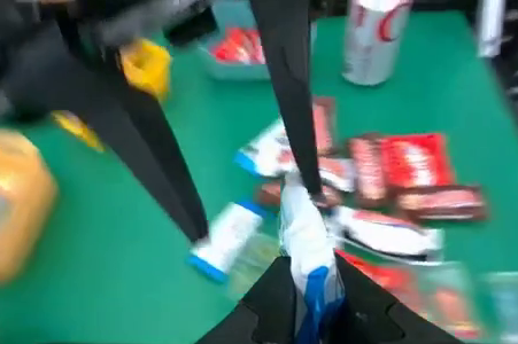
Q: Does the width of the red packet located at 417,166 exceed 0.1m? Reply YES or NO.
A: NO
